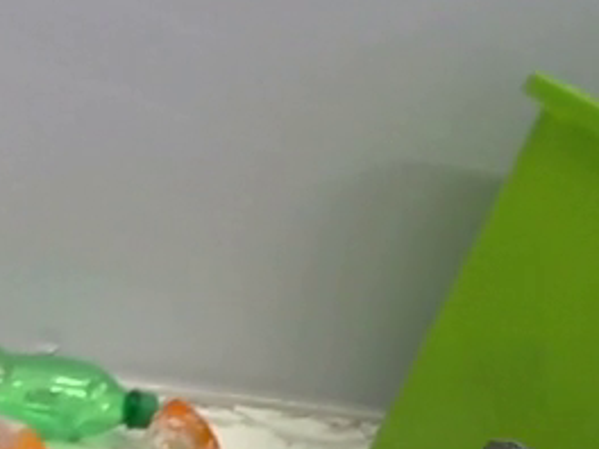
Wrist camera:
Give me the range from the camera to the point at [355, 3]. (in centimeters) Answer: Approx. 73.4 centimeters.
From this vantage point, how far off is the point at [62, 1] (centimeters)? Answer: Approx. 62.8 centimeters.
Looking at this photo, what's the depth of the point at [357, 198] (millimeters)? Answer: Approx. 821 millimeters.
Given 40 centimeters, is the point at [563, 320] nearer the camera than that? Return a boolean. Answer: False
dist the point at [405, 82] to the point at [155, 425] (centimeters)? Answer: Approx. 36.5 centimeters.
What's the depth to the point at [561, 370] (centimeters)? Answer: Approx. 65.9 centimeters.
